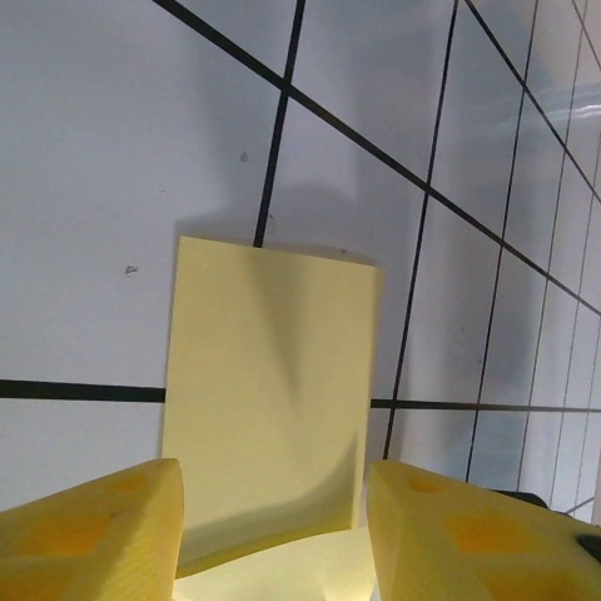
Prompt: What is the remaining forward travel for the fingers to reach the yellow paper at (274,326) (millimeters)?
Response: 74

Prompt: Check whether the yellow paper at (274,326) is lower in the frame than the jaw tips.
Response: no

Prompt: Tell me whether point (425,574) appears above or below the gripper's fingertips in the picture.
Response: below

